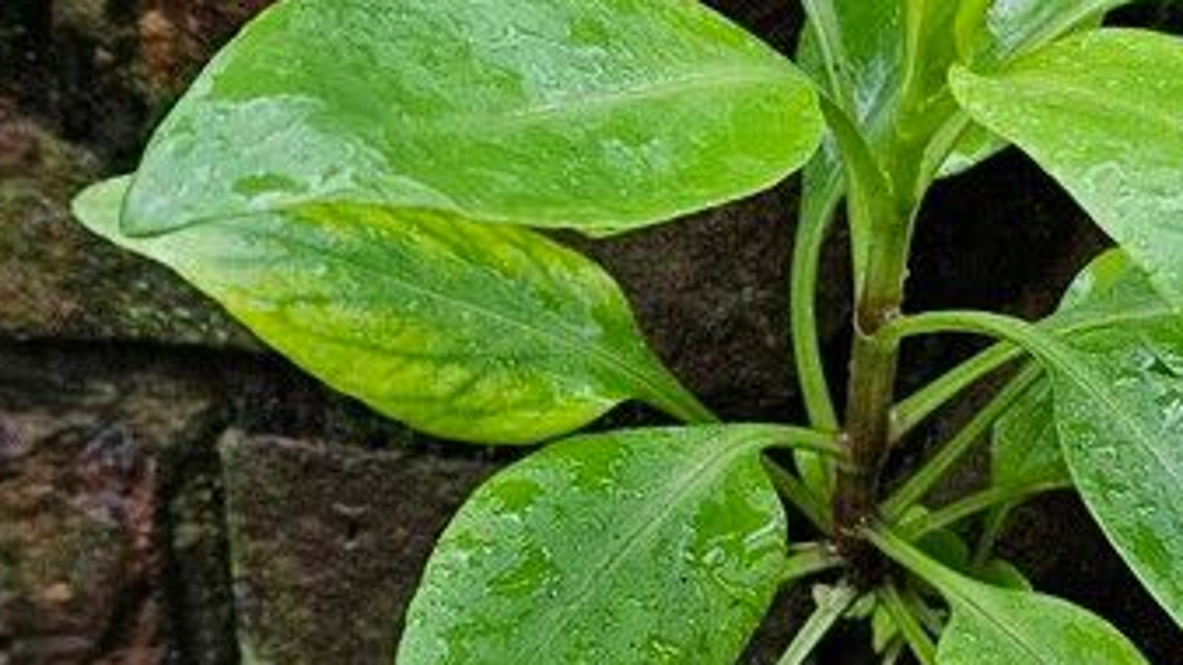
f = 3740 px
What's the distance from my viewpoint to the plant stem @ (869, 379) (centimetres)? The camera is 88.0 centimetres from the plant stem @ (869, 379).
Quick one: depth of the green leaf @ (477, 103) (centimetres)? Depth: 74.7 centimetres.
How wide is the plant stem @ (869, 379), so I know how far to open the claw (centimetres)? I'd put it at 0.9 centimetres.
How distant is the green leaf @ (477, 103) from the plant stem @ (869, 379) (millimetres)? 163 millimetres or so.
